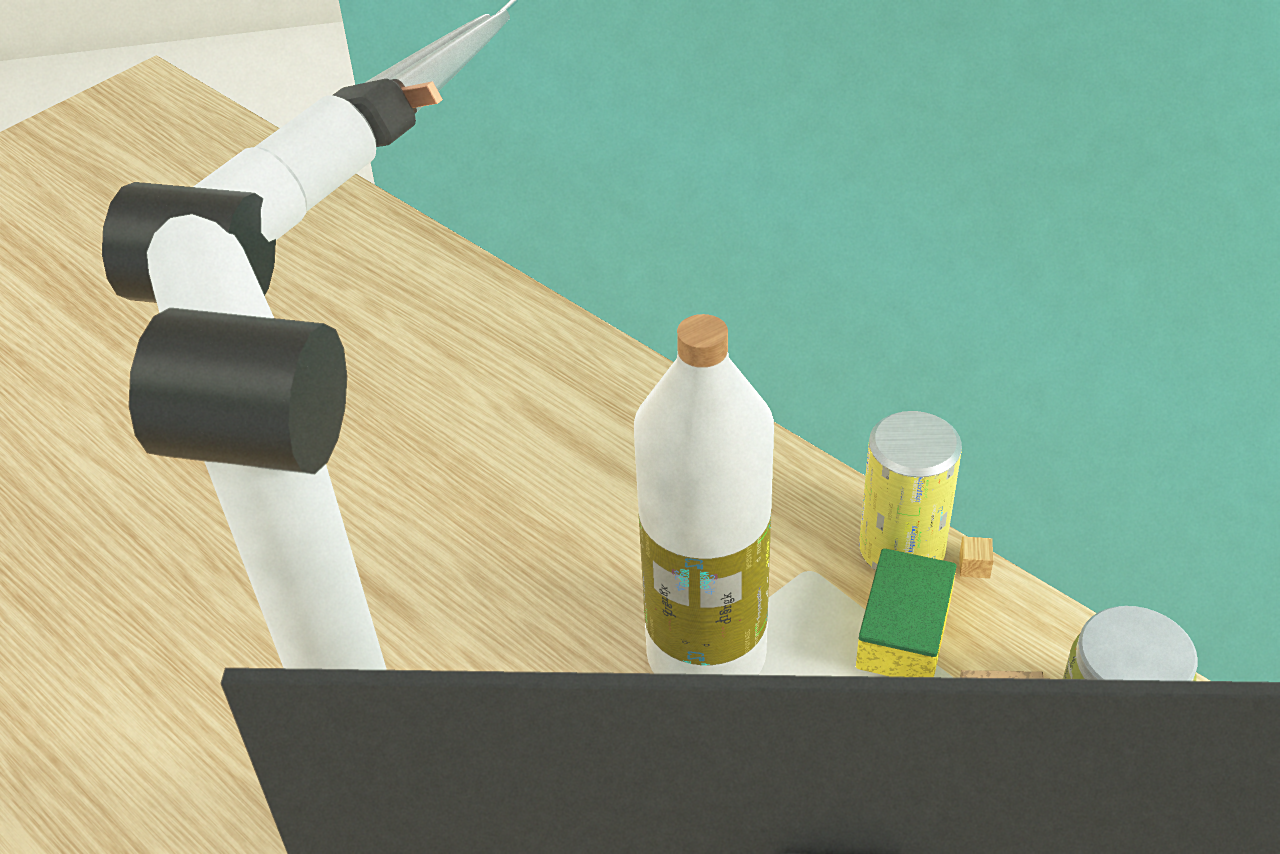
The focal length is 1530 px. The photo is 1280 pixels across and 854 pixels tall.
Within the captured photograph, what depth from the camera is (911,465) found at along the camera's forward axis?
1079mm

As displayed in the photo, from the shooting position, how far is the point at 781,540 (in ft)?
3.919

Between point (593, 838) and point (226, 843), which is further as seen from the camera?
point (226, 843)

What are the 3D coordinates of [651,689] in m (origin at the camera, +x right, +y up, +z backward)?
(0.005, -0.105, -0.612)

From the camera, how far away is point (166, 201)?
899mm

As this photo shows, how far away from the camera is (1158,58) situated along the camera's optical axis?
1.149 metres

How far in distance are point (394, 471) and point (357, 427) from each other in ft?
0.214

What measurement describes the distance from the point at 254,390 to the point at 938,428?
0.572 m

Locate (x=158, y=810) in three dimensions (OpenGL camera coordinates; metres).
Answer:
(-0.329, -0.262, -1.044)

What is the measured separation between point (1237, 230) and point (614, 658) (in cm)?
58.3

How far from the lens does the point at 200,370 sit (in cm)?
69.0

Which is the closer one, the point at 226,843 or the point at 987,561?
the point at 226,843

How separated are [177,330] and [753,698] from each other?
12.34 inches

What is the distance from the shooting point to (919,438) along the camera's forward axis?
3.600 ft

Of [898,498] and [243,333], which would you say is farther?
[898,498]

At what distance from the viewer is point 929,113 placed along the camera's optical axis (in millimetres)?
1338

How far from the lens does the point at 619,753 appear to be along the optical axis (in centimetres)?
64.5
